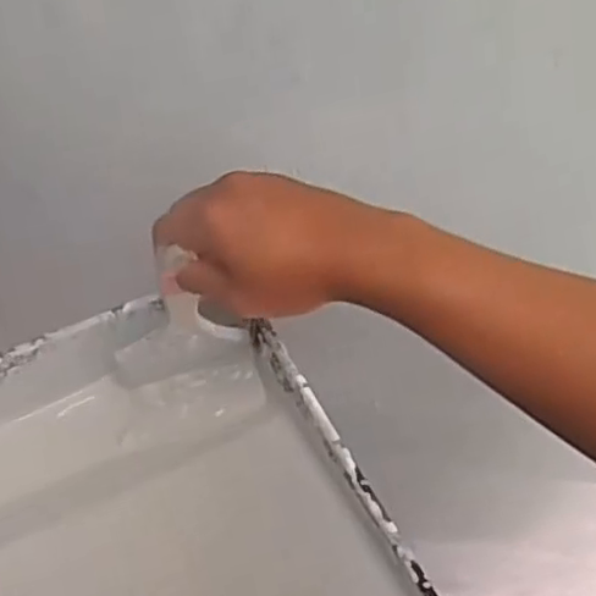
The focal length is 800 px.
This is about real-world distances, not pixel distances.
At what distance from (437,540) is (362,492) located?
30.62 inches

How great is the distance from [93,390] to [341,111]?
0.288 metres

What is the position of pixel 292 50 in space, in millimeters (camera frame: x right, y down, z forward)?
(-4, -146, 498)

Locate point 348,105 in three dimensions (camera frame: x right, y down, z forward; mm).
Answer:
(31, -119, 522)

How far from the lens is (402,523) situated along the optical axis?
4.029 feet

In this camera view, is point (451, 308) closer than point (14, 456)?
Yes

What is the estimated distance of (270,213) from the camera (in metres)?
0.439

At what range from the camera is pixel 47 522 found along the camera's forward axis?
1.886 feet

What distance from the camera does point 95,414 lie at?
2.037 ft

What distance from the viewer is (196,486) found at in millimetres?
596

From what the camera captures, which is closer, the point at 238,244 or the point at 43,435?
the point at 238,244

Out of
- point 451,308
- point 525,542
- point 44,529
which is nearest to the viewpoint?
point 451,308

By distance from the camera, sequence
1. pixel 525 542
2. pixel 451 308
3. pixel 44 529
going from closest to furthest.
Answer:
pixel 451 308 < pixel 44 529 < pixel 525 542

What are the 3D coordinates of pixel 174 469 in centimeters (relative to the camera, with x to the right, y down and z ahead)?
(-9.5, 13.2, 60.2)

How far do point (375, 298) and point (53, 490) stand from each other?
12.35 inches

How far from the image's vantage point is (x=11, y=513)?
57.1 cm

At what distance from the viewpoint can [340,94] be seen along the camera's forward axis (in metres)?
0.517

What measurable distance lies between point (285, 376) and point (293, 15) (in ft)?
0.785

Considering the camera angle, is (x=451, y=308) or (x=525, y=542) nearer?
(x=451, y=308)

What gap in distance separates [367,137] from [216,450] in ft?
0.833

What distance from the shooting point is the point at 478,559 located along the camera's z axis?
123.2 cm

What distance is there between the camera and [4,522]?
1.859 ft

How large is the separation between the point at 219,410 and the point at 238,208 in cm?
22.9
